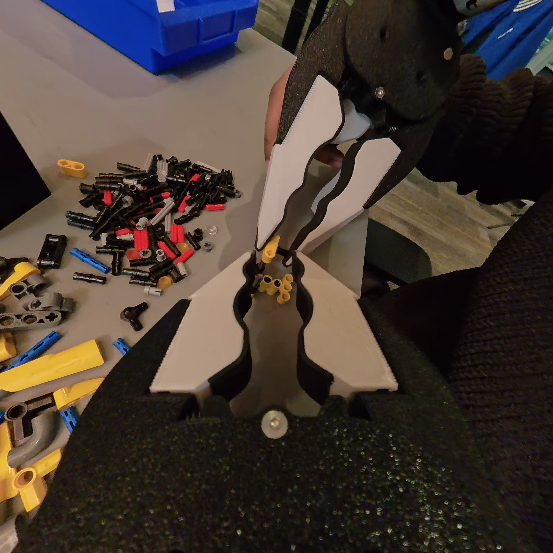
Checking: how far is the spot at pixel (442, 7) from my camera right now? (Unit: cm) 12.1 centimeters
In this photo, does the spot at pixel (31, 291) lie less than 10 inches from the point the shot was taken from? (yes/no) yes
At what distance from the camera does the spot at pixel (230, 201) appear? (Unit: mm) 215 millimeters
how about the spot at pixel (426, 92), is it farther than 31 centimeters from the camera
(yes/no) no
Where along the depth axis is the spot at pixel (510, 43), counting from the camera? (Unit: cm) 119.2 centimeters
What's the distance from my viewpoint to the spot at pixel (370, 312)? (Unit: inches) 3.5 inches
